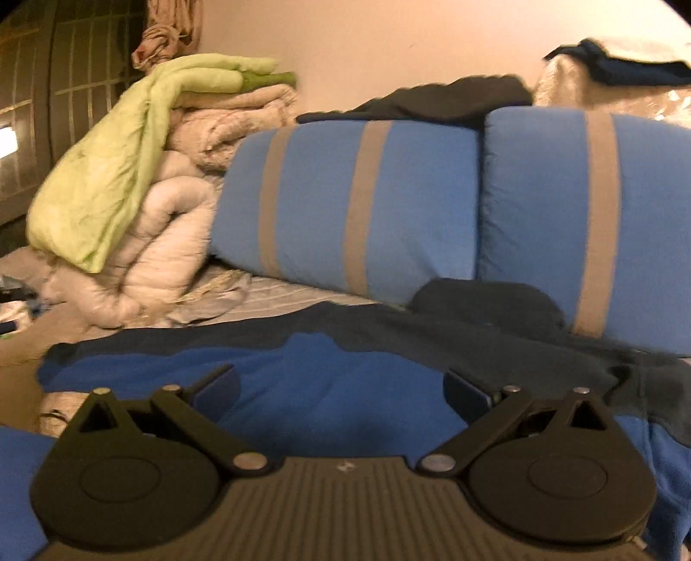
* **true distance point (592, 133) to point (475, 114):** 185 mm
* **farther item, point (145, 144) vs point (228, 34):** Point (228, 34)
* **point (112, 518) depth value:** 34 mm
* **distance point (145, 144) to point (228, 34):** 948 mm
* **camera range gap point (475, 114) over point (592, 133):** 117 mm
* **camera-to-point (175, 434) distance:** 69 mm
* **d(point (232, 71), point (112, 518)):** 936 mm
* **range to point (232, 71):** 673 mm
